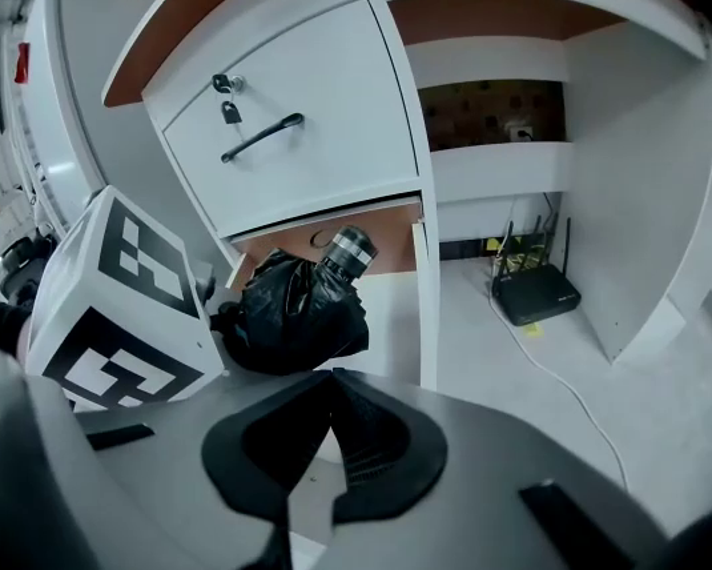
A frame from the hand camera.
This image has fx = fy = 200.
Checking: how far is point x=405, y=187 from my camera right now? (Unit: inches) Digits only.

7.0

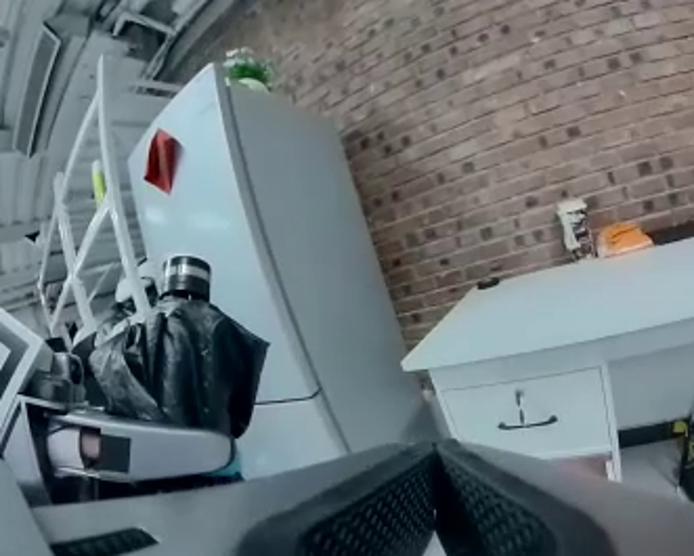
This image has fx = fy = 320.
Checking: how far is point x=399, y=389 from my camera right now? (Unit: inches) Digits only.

40.6

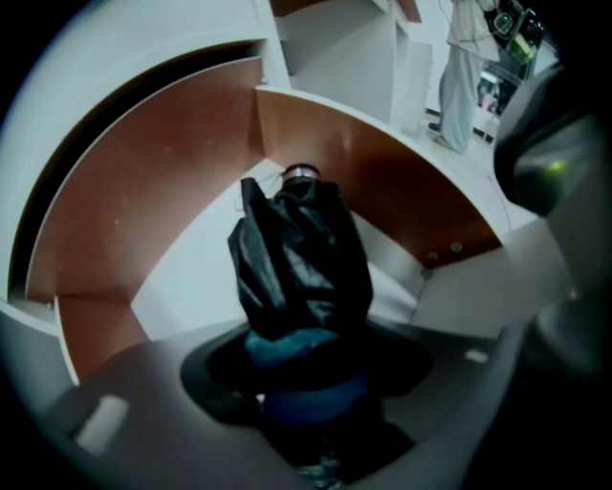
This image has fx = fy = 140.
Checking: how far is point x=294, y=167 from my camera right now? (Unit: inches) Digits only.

4.7

